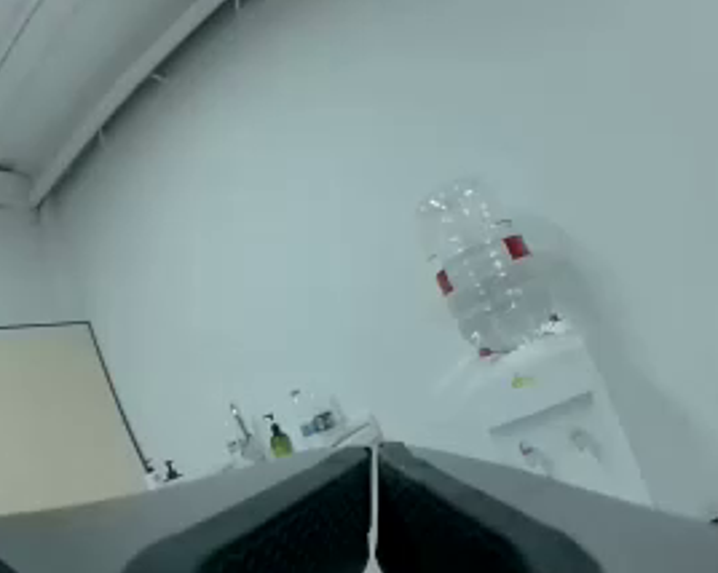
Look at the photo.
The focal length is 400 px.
(1) Given 39 cm, is the dispenser at [553, 429] nearer the camera than that?
Solution: No
(2) Along the viewing direction, how far away is the spot at pixel [542, 124]?
Solution: 110.3 cm
(3) Straight-line distance, the dispenser at [553, 429] to the spot at pixel [542, 124]?
Solution: 87.0 cm
(4) How much distance separates the camera from the spot at pixel [127, 370]?
Solution: 204.4 cm
(5) How far is the spot at pixel [89, 60] from me, looking through this camera?
Solution: 177.2 cm
(6) What's the 3D distance the spot at pixel [127, 370] to the spot at pixel [566, 226]?
Solution: 218.9 cm
